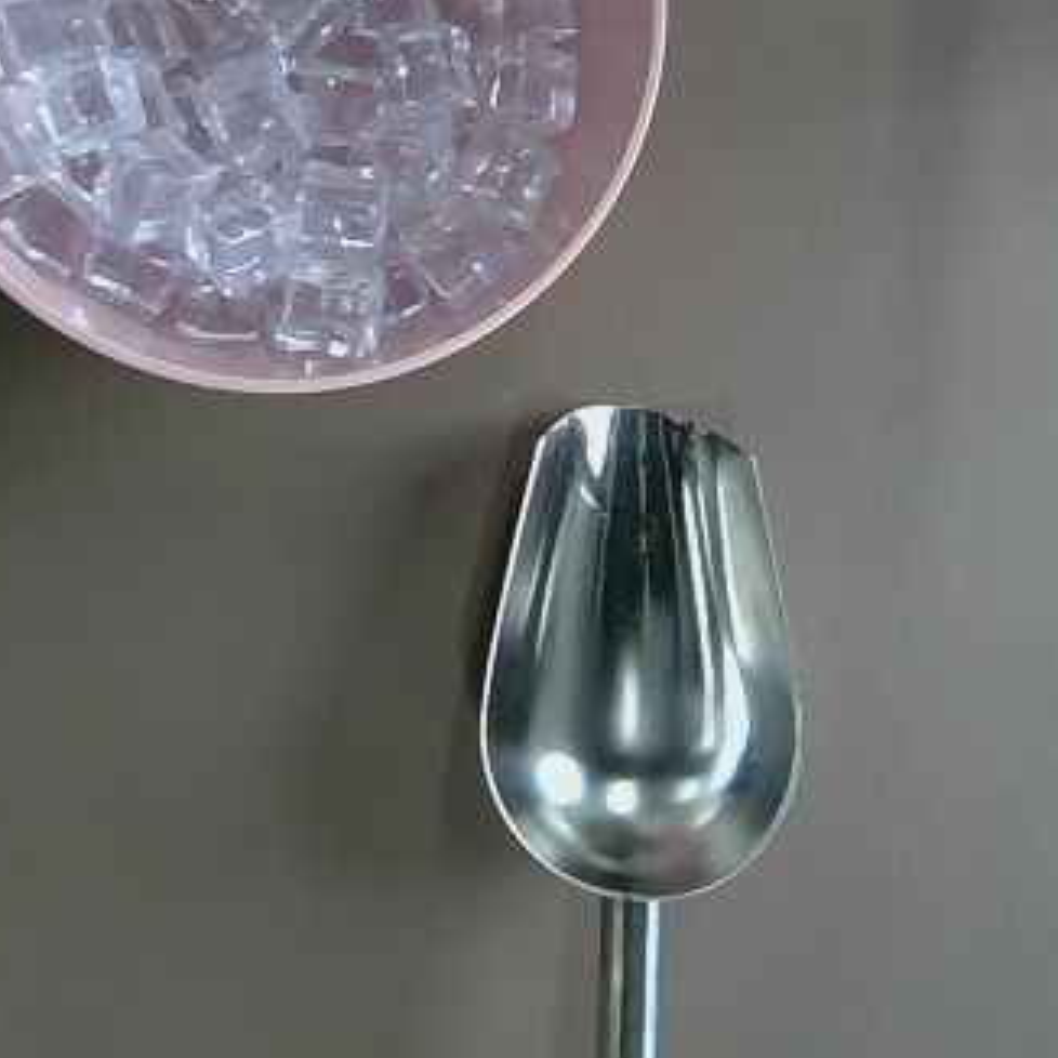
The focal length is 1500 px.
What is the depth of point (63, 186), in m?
0.389
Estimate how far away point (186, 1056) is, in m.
0.467
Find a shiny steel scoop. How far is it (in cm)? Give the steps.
Pixel: (640, 676)
Edge pixels: (494, 796), (790, 796)
Size in pixels = 790 − 494 = 296 px
Physical size ≈ 9.0 cm
Distance from the camera = focal length × physical size ÷ size in pixels = 1500 × 9.0 ÷ 296 = 45.6 cm
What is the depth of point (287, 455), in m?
0.470
